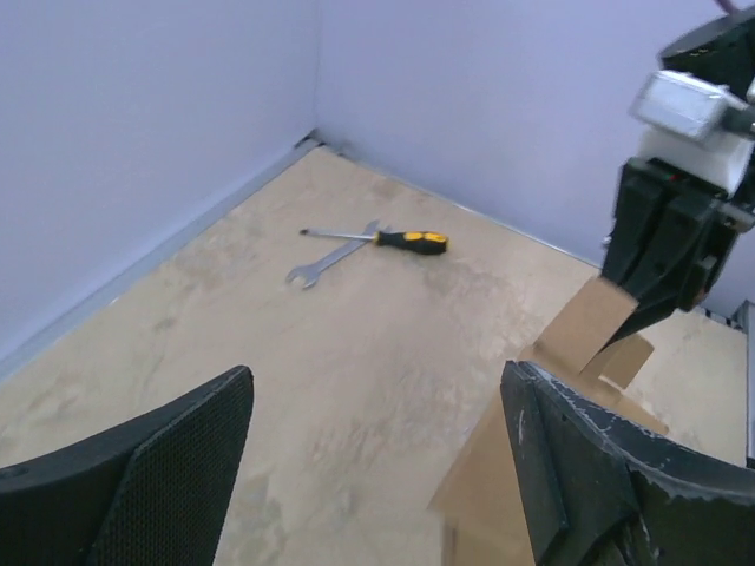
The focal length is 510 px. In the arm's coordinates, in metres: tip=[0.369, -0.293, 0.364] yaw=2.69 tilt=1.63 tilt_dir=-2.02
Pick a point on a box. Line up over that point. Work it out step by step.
Box: pixel (476, 500)
Going straight down, the gripper lands: below the picture
Offset right in the picture: about 0.054 m
Offset up in the picture: about 0.012 m
Picture right, in the arm's axes = (cos(yaw), sin(yaw)) = (cos(2.69), sin(2.69)) = (-0.900, 0.436)
Picture up, in the arm's axes = (-sin(yaw), cos(yaw)) = (-0.436, -0.900)
Move = offset right * picture right + offset up * picture up = 0.054 * (-0.900, 0.436) + 0.012 * (-0.436, -0.900) = (-0.054, 0.013) m
New position = tip + move = (0.369, -0.293) + (-0.054, 0.013) = (0.315, -0.280) m
Distance to move = sqrt((-0.054)^2 + 0.013^2) = 0.056 m
Lined up before the move (within 0.02 m)? 0.056 >= 0.02, so no
